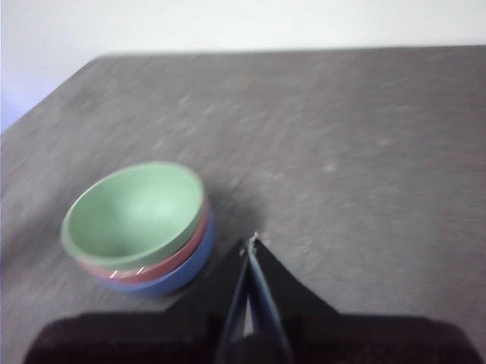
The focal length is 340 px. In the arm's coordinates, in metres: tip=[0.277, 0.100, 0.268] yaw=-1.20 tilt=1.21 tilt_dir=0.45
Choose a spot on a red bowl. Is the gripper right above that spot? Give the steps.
Red bowl: pixel (150, 272)
Spot straight below the gripper: below the picture
Error right in the picture ≈ -0.130 m
Error up in the picture ≈ 0.106 m
Picture right, in the arm's axes = (cos(yaw), sin(yaw)) = (cos(-1.20), sin(-1.20)) = (0.362, -0.932)
Picture up, in the arm's axes = (-sin(yaw), cos(yaw)) = (0.932, 0.362)
Move = error right · picture right + error up · picture up = -0.130 · (0.362, -0.932) + 0.106 · (0.932, 0.362) = (0.052, 0.160) m
Target = tip + move = (0.277, 0.100) + (0.052, 0.160) = (0.329, 0.260) m
Distance to move = √(0.052² + 0.160²) = 0.168 m
Lined up (within 0.02 m)? 0.168 ≥ 0.02, so no
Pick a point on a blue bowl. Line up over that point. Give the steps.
Blue bowl: pixel (175, 280)
Spot straight below the gripper: below the picture
Error right in the picture ≈ -0.118 m
Error up in the picture ≈ 0.118 m
Picture right, in the arm's axes = (cos(yaw), sin(yaw)) = (cos(-1.20), sin(-1.20)) = (0.362, -0.932)
Picture up, in the arm's axes = (-sin(yaw), cos(yaw)) = (0.932, 0.362)
Move = error right · picture right + error up · picture up = -0.118 · (0.362, -0.932) + 0.118 · (0.932, 0.362) = (0.067, 0.153) m
Target = tip + move = (0.277, 0.100) + (0.067, 0.153) = (0.344, 0.253) m
Distance to move = √(0.067² + 0.153²) = 0.167 m
Lined up before moving (within 0.02 m)? 0.167 ≥ 0.02, so no
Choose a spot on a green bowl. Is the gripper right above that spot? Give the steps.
Green bowl: pixel (139, 214)
Spot straight below the gripper: below the picture
Error right in the picture ≈ -0.188 m
Error up in the picture ≈ 0.225 m
Picture right, in the arm's axes = (cos(yaw), sin(yaw)) = (cos(-1.20), sin(-1.20)) = (0.362, -0.932)
Picture up, in the arm's axes = (-sin(yaw), cos(yaw)) = (0.932, 0.362)
Move = error right · picture right + error up · picture up = -0.188 · (0.362, -0.932) + 0.225 · (0.932, 0.362) = (0.142, 0.257) m
Target = tip + move = (0.277, 0.100) + (0.142, 0.257) = (0.419, 0.357) m
Distance to move = √(0.142² + 0.257²) = 0.294 m
Lined up (within 0.02 m)? 0.294 ≥ 0.02, so no
